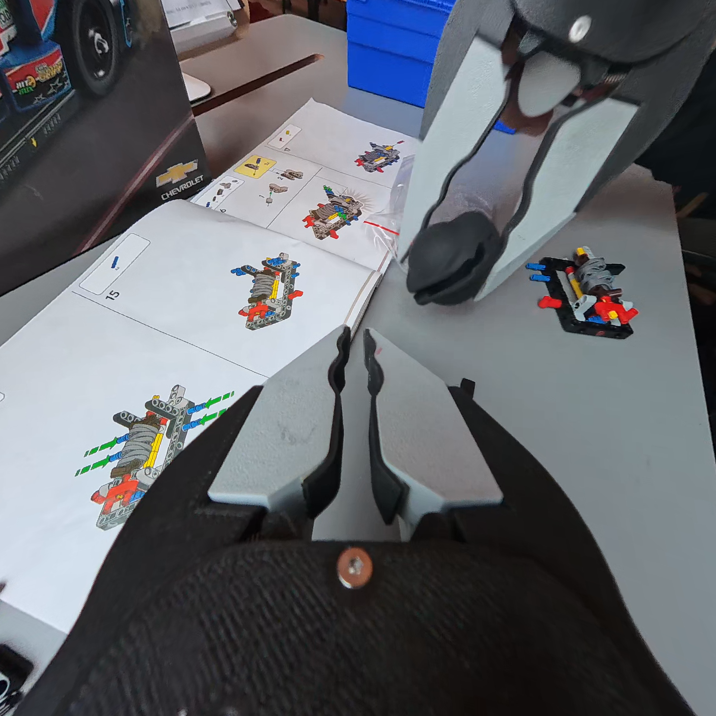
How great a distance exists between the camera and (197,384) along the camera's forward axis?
0.190 m

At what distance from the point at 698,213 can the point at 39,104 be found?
0.849m

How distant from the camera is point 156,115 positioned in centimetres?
22.9

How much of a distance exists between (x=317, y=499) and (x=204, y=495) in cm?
2.5

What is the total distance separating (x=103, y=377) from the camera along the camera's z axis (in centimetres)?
18.5

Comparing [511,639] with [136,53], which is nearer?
[511,639]

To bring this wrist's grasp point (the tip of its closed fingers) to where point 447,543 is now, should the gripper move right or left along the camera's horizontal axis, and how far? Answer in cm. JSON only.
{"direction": "right", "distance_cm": 1.6}

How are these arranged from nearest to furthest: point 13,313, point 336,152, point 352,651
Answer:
point 352,651
point 13,313
point 336,152

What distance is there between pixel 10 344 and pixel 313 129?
1.211 ft

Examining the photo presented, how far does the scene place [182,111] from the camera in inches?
9.58

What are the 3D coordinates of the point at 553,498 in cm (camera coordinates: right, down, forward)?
(4.2, 3.0, 6.4)

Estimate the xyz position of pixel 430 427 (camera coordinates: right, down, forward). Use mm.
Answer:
(20, 19, 81)

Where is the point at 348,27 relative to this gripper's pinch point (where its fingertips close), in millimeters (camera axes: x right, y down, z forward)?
(-13, -433, 255)

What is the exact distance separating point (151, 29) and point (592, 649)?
1.151 ft

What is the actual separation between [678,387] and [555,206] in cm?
21.0

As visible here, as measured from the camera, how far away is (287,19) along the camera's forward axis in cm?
59.3

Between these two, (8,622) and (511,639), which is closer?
(511,639)

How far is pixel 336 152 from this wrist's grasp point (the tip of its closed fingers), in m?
0.304

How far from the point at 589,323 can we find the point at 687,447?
108mm

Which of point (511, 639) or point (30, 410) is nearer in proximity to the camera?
point (511, 639)

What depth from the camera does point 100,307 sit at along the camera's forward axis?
0.207 m

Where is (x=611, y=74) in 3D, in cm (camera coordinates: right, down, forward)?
(10.5, -11.7, 12.5)

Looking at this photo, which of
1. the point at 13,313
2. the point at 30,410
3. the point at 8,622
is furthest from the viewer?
the point at 13,313

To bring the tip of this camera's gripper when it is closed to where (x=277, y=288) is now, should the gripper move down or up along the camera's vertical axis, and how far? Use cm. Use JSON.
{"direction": "up", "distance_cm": 3.9}

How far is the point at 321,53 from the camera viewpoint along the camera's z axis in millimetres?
521

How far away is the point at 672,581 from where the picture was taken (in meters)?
0.169

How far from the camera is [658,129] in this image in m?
0.125
